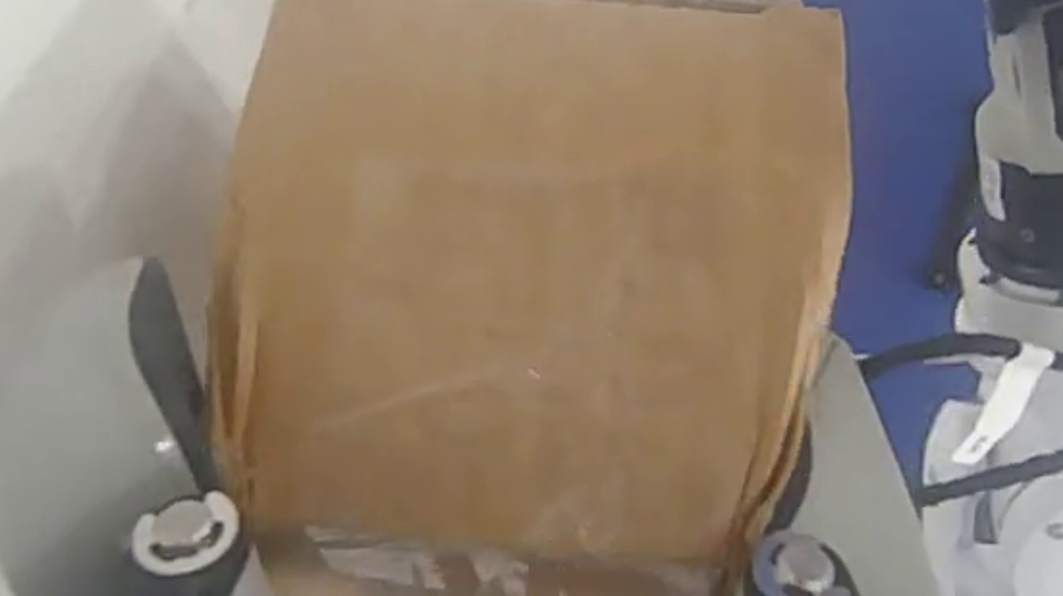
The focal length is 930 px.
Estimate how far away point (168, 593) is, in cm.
8.5
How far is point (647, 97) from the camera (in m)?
0.12
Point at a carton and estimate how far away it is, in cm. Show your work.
Location: (529, 296)
Opposite edges: (214, 267), (827, 344)
Size in pixels = sqrt((827 - 214)^2 + (344 - 267)^2) = 618 px
Actual size: about 7.4 cm
Depth = focal length * actual size / size in pixels = 930 * 7.4 / 618 = 11.1 cm
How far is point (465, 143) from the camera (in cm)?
11.5
